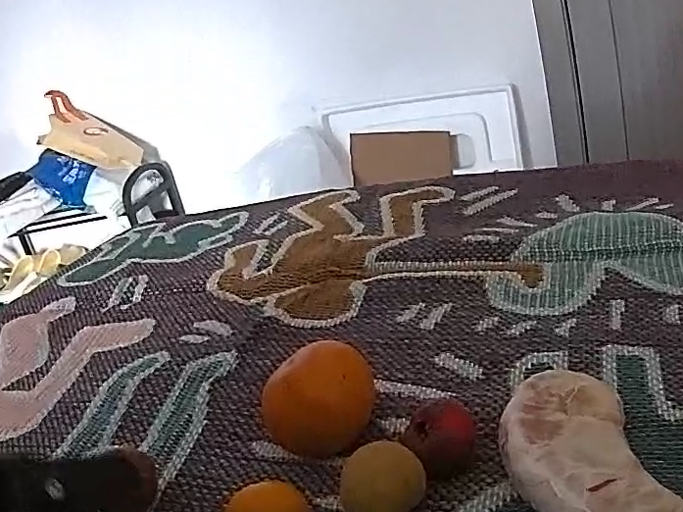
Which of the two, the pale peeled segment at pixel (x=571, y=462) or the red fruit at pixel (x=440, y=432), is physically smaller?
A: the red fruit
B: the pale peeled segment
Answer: A
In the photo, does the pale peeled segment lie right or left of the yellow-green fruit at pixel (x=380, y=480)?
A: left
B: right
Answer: B
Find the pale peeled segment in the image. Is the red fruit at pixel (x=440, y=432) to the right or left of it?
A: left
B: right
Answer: A
